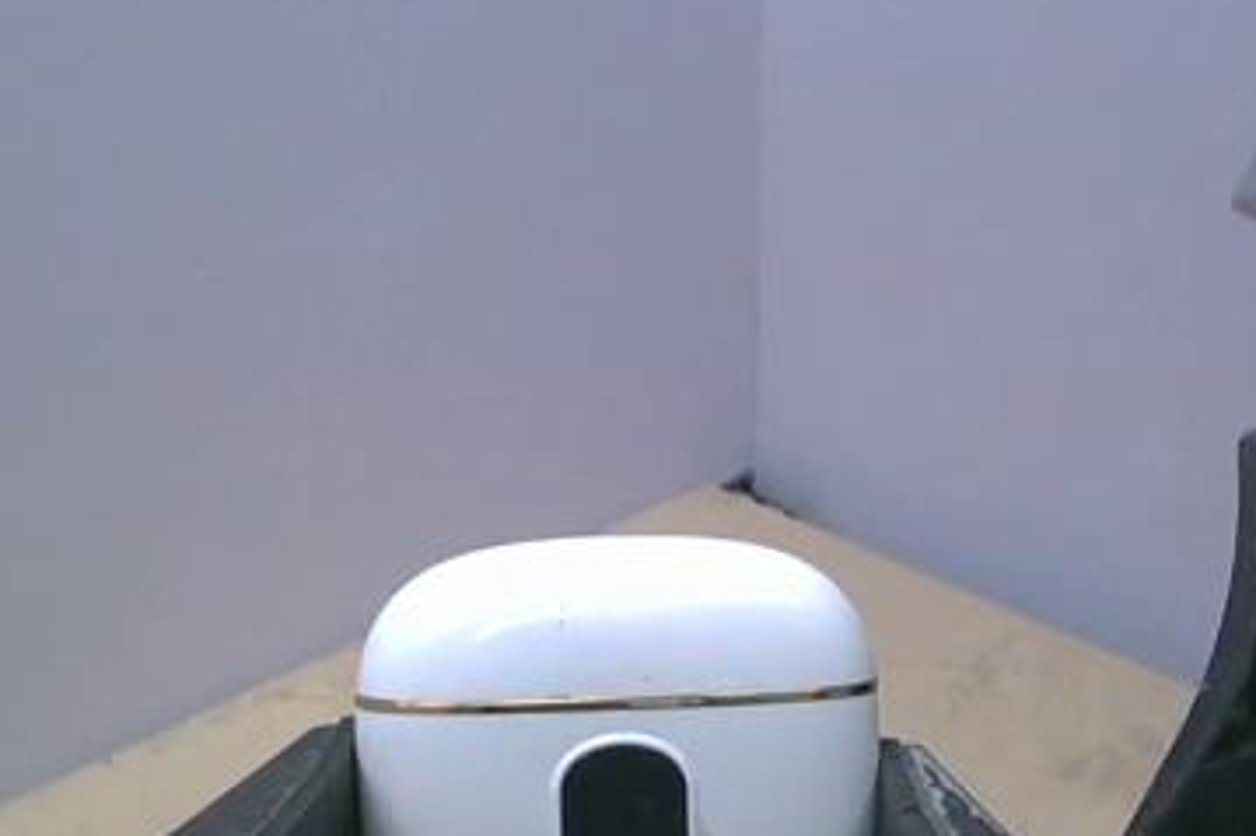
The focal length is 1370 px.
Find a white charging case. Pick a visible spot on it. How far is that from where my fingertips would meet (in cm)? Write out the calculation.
Where the fingertips would meet: at (618, 772), depth ≈ 14.8 cm
White charging case: at (614, 729), depth ≈ 13.0 cm
Forward = object depth − fingertip depth = 13.0 − 14.8 = -1.8 cm
Right of the fingertips ≈ 0.1 cm
Down from the fingertips ≈ -0.7 cm
Total distance = √(forward² + right² + down²) = √((-1.8)² + 0.1² + (-0.7)²) = 1.9 cm
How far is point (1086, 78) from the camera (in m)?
0.741
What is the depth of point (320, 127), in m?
0.697
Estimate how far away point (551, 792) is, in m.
0.130
